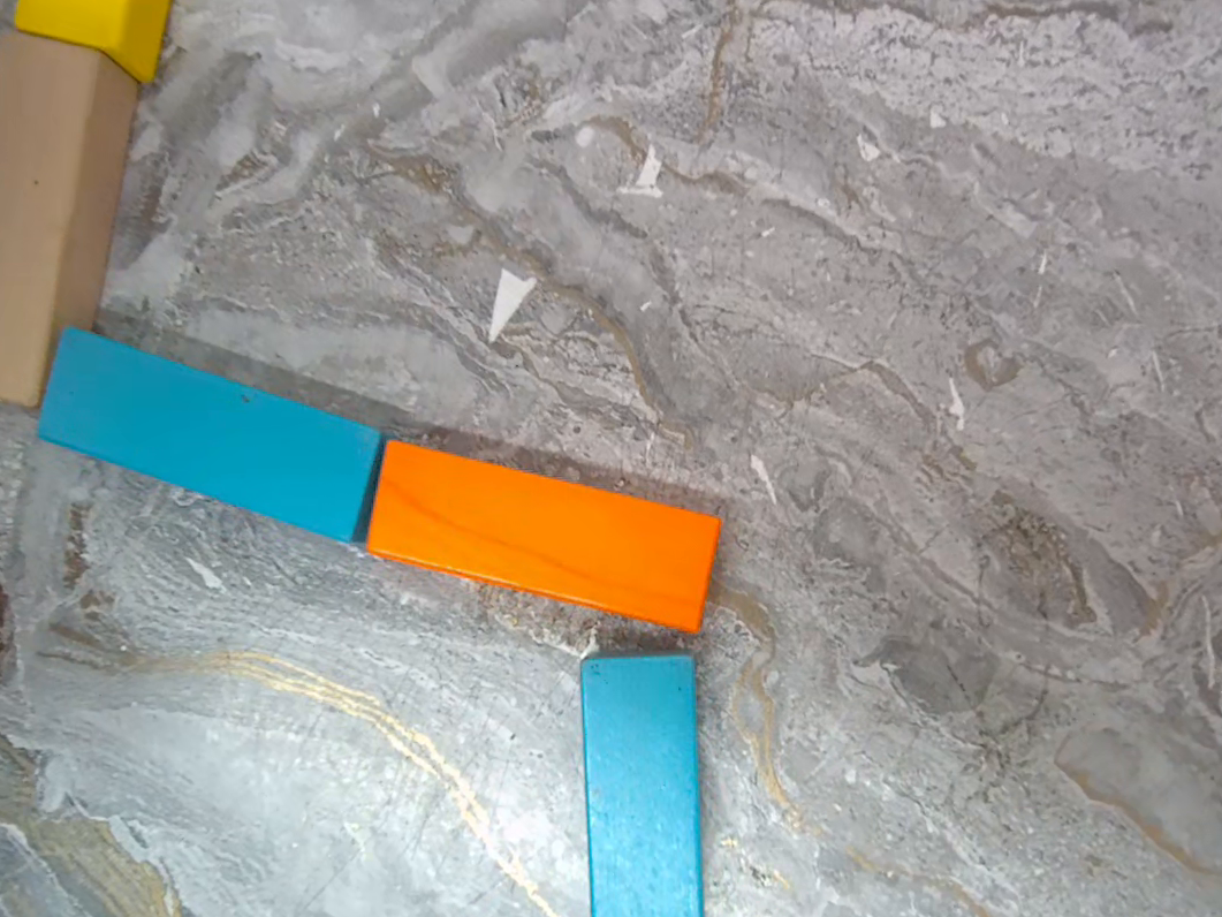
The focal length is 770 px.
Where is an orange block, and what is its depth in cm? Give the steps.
Position in the image: (546, 548)
Edges: (375, 495), (711, 576)
Span in the image = √((711 - 375)² + (576 - 495)²) = 346 px
True span ≈ 8.8 cm
Distance = focal length × true span / span in the image = 770 × 8.8 / 346 = 19.6 cm
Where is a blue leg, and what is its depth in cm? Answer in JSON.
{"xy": [647, 840], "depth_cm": 19.2}
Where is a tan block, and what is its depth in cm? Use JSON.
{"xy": [30, 217], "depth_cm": 21.0}
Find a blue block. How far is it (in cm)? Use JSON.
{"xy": [210, 453], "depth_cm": 20.3}
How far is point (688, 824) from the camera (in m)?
0.19
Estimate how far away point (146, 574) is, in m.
0.22
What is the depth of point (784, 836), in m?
0.21
